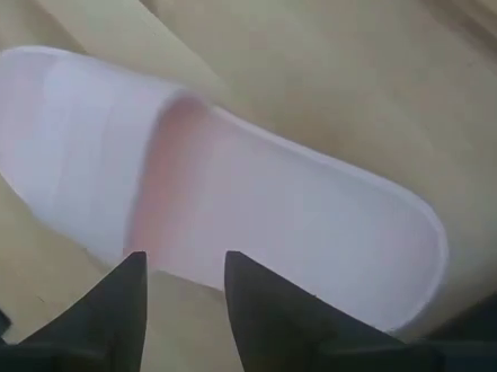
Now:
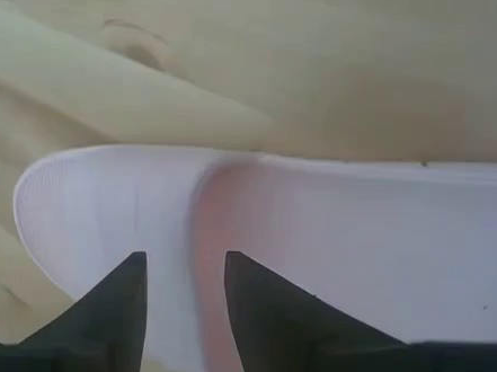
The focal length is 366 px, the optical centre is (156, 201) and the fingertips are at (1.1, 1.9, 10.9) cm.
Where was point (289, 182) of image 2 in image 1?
[226, 134]
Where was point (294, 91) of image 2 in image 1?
[250, 70]
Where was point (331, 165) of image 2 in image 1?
[261, 133]
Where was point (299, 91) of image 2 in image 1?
[253, 71]
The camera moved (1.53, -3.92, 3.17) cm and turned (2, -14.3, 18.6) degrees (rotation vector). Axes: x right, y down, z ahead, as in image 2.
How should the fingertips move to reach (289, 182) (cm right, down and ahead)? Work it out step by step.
Same point in image 1: (226, 134)
Lens distortion: small
Corrected for the turn = (226, 134) rotated by (-2, 14.3, -18.6) degrees = (299, 107)
Shift in y = 107 - 182 = -75 px
Pixels from centre = 107 - 201 = -94 px
Depth = (focal length * move down - pixels from centre * move ahead) / shift = (366 * (-3.92) - (-94) * 3.17) / (-75) = (-1434.72 - (-297.98)) / (-75) = -1136.74 / (-75) = 15.2 cm
Right of the camera = (x - centre x) * depth / focal length = (289 - 156) * 15.2 / 366 = 5.5 cm
Down from the camera = (y - centre y) * depth / focal length = (182 - 201) * 15.2 / 366 = -0.8 cm
From the fingertips = (right, down, depth) - fingertips = (5.5, -0.8, 15.2) - (1.1, 1.9, 10.9) = (4.4, -2.7, 4.3) cm
Is that point where the fingertips would close? no
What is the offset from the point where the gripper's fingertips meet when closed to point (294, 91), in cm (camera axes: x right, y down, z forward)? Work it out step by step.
Same point in image 1: (250, 70)
Lens distortion: small
Corrected for the turn = (250, 70) rotated by (-2, 14.3, -18.6) degrees = (302, 34)
Shift in y = 34 - 91 = -57 px
Pixels from centre = 34 - 201 = -167 px
Depth = (focal length * move down - pixels from centre * move ahead) / shift = (366 * (-3.92) - (-167) * 3.17) / (-57) = (-1434.72 - (-529.39)) / (-57) = -905.33 / (-57) = 15.9 cm
Right of the camera = (x - centre x) * depth / focal length = (294 - 156) * 15.9 / 366 = 6.0 cm
Down from the camera = (y - centre y) * depth / focal length = (91 - 201) * 15.9 / 366 = -4.8 cm
From the fingertips = (right, down, depth) - fingertips = (6.0, -4.8, 15.9) - (1.1, 1.9, 10.9) = (4.9, -6.7, 5.0) cm
Is that point where the fingertips would close? no
